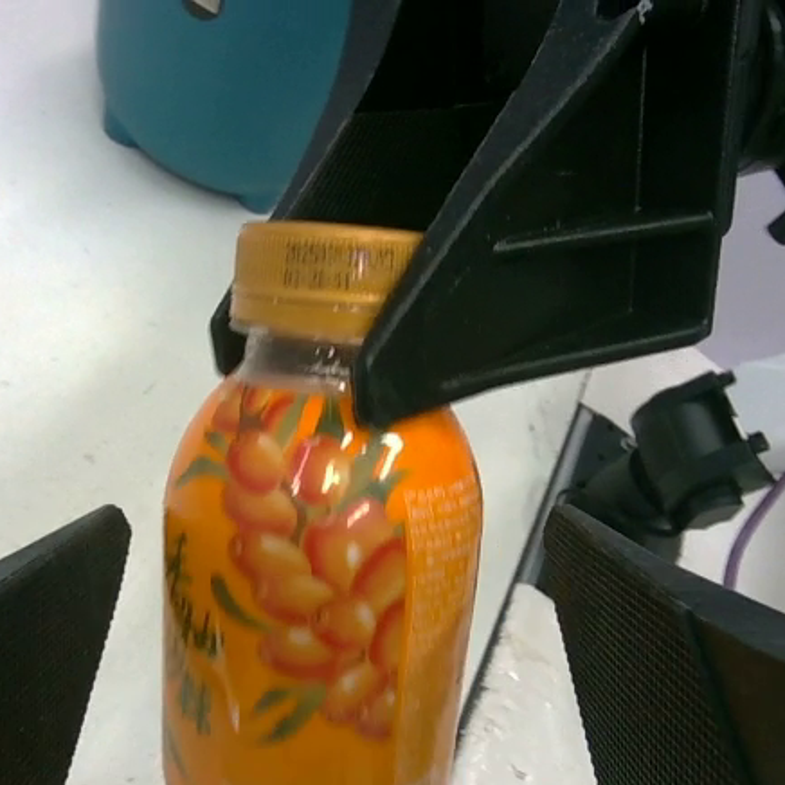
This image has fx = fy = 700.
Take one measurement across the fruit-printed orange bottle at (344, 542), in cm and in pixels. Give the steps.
Actual size ≈ 5.5 cm
Edge pixels: (164, 541), (477, 544)
Size in pixels = √((477 - 164)² + (544 - 541)²) = 313 px
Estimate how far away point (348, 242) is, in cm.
11.2
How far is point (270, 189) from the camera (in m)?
0.544
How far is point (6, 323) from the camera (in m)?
0.422
